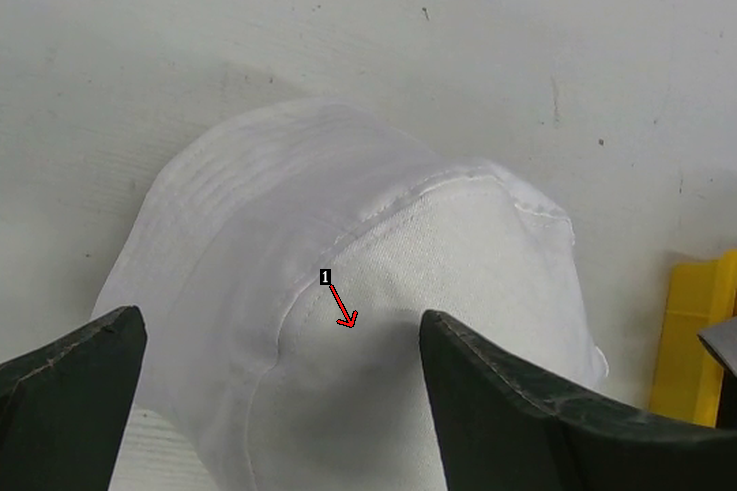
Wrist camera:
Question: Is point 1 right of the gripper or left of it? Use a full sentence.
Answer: Relative to the end effector, point 1 falls on the right.

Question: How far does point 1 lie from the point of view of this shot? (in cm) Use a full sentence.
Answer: Along the camera's viewing axis, point 1 is 15.1 cm out.

